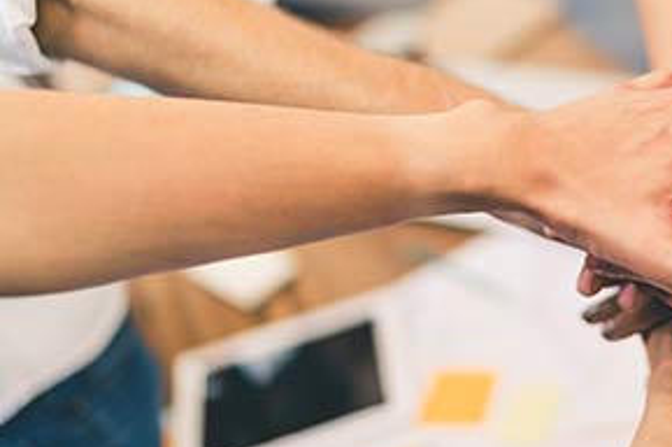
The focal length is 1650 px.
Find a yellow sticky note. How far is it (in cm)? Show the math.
Position in the image: (459, 399)
Edges: (422, 413), (494, 382)
Size in pixels = sqrt((494 - 422)^2 + (413 - 382)^2) = 78 px
Physical size: about 6.6 cm
Depth = focal length * physical size / size in pixels = 1650 * 6.6 / 78 = 139.6 cm
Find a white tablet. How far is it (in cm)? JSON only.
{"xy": [287, 396], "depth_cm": 141.0}
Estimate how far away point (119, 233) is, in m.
1.13
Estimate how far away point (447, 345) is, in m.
1.44
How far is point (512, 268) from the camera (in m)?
1.50
